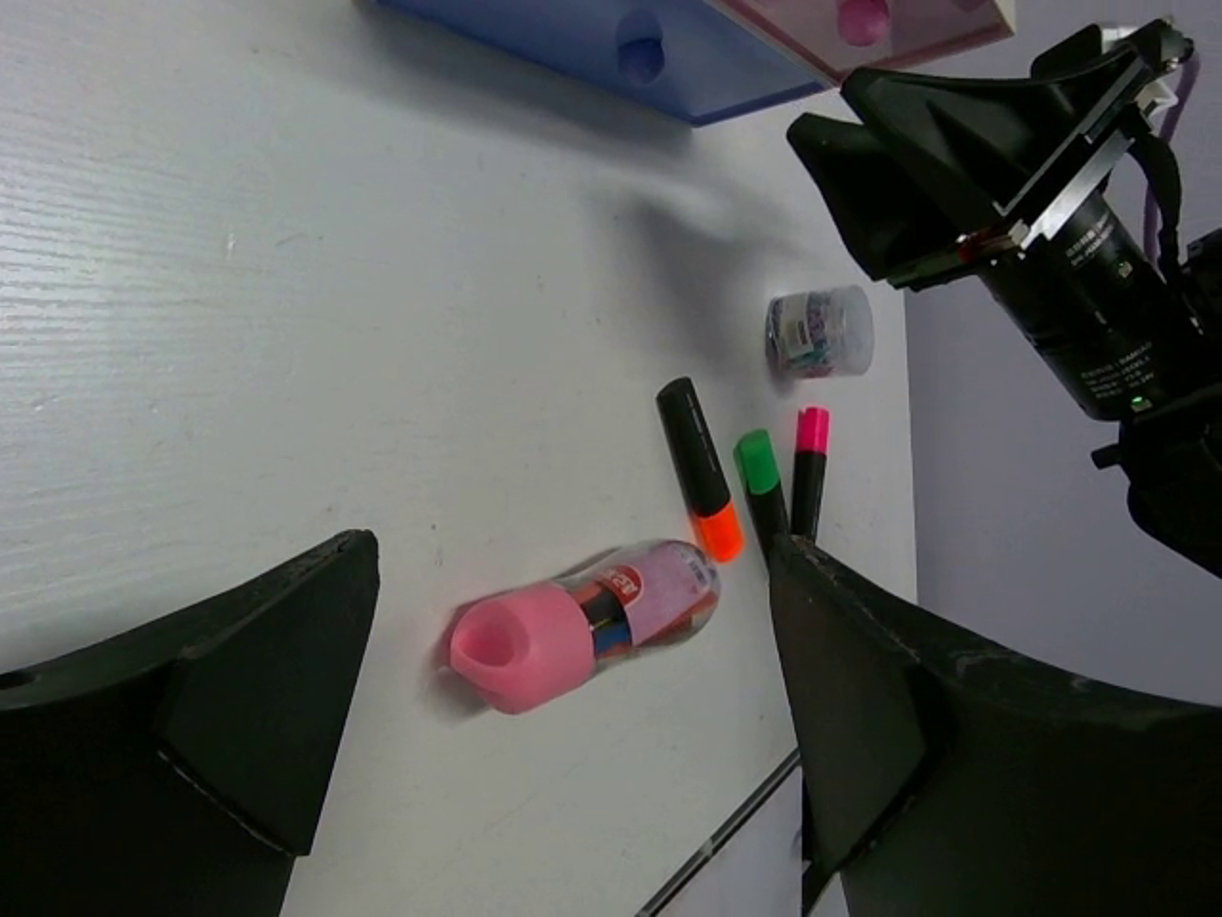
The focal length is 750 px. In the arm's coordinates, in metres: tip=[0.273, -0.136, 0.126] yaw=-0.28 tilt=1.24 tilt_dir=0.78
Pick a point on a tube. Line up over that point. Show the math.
Tube: pixel (583, 619)
Where the gripper would land: (257, 543)
Offset right in the image ≈ 0.104 m
Offset up in the image ≈ -0.029 m
Image right, in the arm's axes = (cos(yaw), sin(yaw)) = (cos(-0.28), sin(-0.28)) = (0.961, -0.276)
Image up, in the arm's axes = (-sin(yaw), cos(yaw)) = (0.276, 0.961)
Move = offset right × image right + offset up × image up = 0.104 × (0.961, -0.276) + (-0.029) × (0.276, 0.961) = (0.092, -0.057) m
Target = tip + move = (0.273, -0.136) + (0.092, -0.057) = (0.365, -0.193) m
Length of the move = √(0.092² + (-0.057)²) = 0.108 m
Lined up to begin with (within 0.02 m)? 0.108 ≥ 0.02, so no
